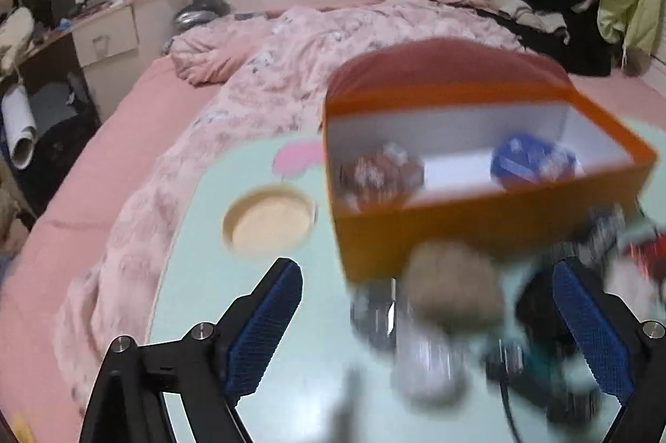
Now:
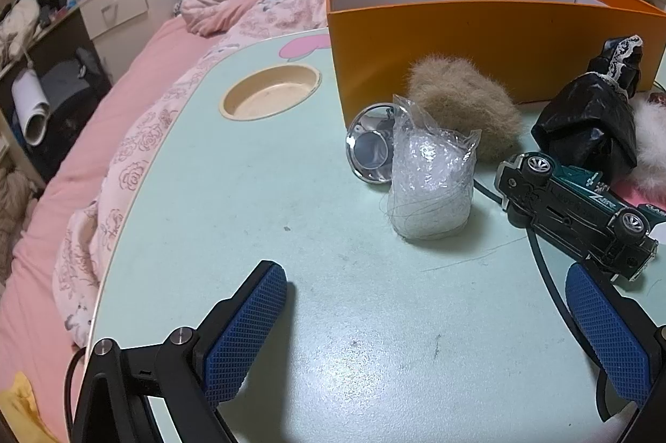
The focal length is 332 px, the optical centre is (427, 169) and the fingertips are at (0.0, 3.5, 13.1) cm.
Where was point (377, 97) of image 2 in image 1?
[376, 272]
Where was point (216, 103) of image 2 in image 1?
[215, 228]
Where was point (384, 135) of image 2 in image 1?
[385, 309]
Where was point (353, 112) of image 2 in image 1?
[354, 279]
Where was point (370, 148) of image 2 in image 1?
[372, 319]
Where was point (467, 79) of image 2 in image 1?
[459, 277]
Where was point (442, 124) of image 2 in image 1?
[437, 321]
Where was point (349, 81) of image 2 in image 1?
[350, 258]
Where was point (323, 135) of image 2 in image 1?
[324, 287]
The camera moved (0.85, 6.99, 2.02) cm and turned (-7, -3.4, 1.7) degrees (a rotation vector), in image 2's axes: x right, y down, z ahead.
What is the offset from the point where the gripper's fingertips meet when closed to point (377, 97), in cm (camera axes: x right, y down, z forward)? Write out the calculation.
Match in image 1: (376, 272)
Lens distortion: small
Corrected for the turn = (376, 272) rotated by (7, 3.4, -1.7) degrees = (400, 230)
Parallax in y = 230 - 97 = 133 px
Pixels from centre = 230 - 169 = 61 px
Depth = (focal length × move down - pixels from centre × move ahead) / parallax = (332 × 6.99 - 61 × 2.02) / 133 = (2320.68 - 123.22) / 133 = 2197.46 / 133 = 16.5 cm
Right of the camera ≈ -2.6 cm
Down from the camera ≈ -3.7 cm
Offset = (right, down, depth) - fingertips = (-2.6, -3.7, 16.5) - (0.0, 3.5, 13.1) = (-2.6, -7.2, 3.4) cm
If I closed now, would that point be between the fingertips? no
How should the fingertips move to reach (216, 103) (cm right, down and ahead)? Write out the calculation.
Match in image 1: (215, 228)
Lens distortion: too large to triangulate
Depth ≈ 20.7 cm
Right of the camera ≈ -15.7 cm
Down from the camera ≈ -5.0 cm
Offset = (right, down, depth) - fingertips = (-15.7, -5.0, 20.7) - (0.0, 3.5, 13.1) = (-15.7, -8.5, 7.6) cm
If I closed now, would that point be between the fingertips? no
